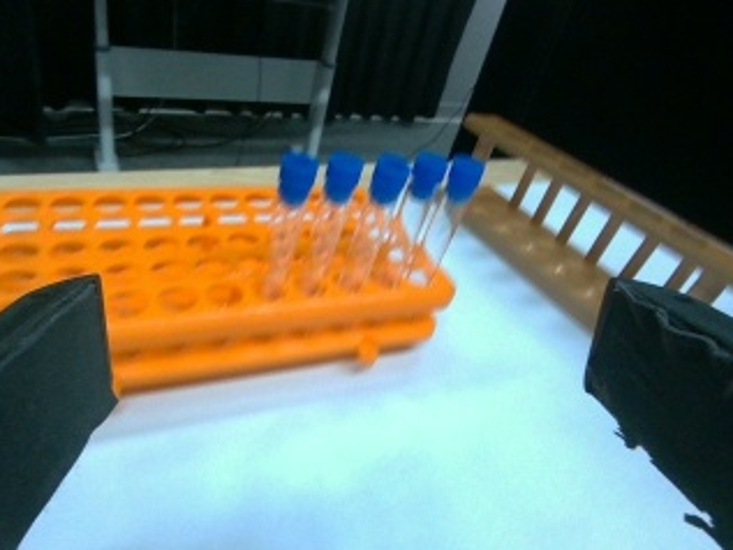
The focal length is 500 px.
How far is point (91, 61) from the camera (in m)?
1.924
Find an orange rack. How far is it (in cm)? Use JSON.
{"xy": [172, 246], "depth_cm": 27.1}
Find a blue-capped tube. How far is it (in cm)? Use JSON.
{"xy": [378, 213], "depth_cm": 23.5}
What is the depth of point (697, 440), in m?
0.068
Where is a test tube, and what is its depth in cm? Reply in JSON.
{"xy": [343, 172], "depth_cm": 21.8}
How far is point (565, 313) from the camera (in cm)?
37.1
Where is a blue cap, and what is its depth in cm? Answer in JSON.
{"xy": [299, 167], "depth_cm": 20.7}
